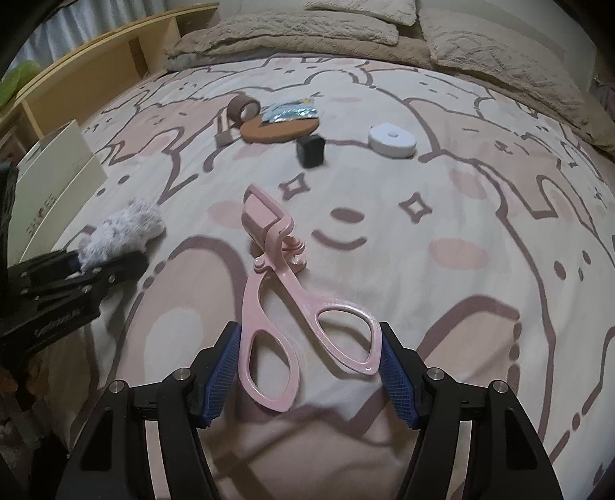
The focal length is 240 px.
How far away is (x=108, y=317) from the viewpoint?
0.134 m

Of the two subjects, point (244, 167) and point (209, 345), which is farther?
point (244, 167)

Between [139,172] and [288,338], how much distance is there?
30.1 centimetres

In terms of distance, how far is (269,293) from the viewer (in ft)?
0.455

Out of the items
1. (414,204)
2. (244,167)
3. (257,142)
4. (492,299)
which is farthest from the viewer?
(257,142)

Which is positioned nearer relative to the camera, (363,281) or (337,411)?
(337,411)

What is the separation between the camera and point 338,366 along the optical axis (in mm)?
111

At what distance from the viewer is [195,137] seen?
0.291 meters

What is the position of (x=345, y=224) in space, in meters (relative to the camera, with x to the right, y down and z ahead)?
(0.026, -0.018, 0.166)

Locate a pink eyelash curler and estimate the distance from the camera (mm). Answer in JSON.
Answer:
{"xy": [289, 281], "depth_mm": 120}

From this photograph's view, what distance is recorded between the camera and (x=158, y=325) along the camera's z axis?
0.130 metres

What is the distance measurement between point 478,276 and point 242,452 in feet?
0.581

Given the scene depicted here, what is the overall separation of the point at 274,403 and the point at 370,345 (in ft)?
0.175

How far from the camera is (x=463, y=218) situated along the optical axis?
16.4cm

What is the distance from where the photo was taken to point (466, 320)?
0.116 metres

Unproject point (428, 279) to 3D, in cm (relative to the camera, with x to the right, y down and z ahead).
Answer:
(7.5, 1.8, 13.5)

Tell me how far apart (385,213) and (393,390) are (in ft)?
0.410

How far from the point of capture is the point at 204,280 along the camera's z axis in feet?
0.484
